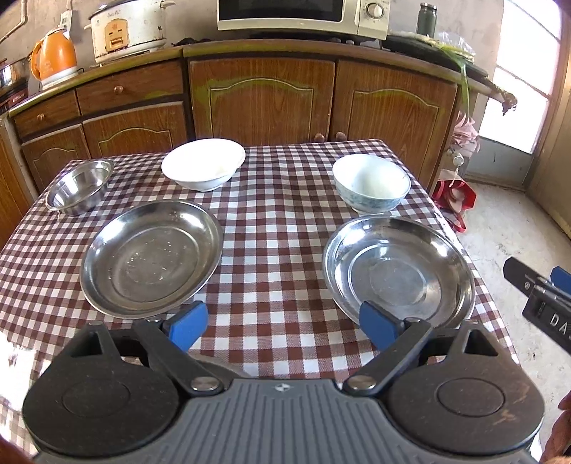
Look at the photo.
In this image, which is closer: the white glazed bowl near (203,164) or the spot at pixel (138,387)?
The spot at pixel (138,387)
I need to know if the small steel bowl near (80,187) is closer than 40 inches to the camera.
Yes
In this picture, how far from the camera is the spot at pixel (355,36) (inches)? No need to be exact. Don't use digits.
Twenty-two inches
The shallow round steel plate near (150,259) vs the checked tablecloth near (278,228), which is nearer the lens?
The shallow round steel plate
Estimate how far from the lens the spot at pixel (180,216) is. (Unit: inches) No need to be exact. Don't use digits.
Fifteen inches
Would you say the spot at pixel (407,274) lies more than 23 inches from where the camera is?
No
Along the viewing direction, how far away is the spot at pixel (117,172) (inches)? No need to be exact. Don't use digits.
Twenty inches
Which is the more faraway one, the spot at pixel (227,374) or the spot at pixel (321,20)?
The spot at pixel (321,20)
